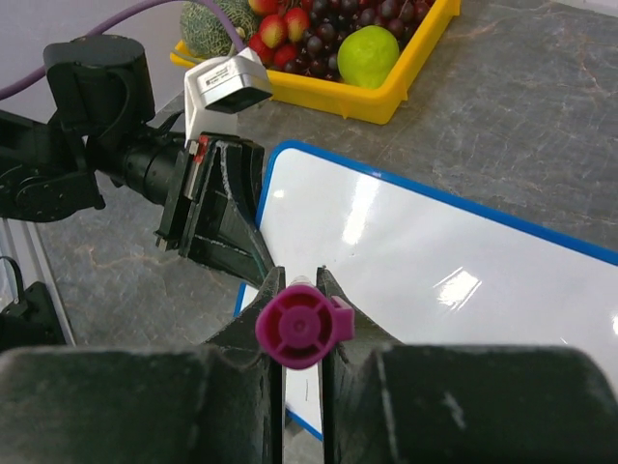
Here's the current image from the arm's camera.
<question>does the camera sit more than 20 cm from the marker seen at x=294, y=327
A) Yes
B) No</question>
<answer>B</answer>
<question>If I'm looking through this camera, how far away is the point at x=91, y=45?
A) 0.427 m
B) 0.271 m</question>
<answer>B</answer>
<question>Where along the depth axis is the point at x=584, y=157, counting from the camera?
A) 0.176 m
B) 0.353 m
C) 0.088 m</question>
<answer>B</answer>
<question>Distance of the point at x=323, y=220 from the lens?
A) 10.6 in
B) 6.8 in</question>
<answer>A</answer>
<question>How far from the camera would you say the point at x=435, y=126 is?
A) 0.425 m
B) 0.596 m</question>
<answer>A</answer>
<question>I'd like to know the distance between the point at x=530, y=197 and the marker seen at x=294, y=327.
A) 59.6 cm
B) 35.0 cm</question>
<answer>B</answer>
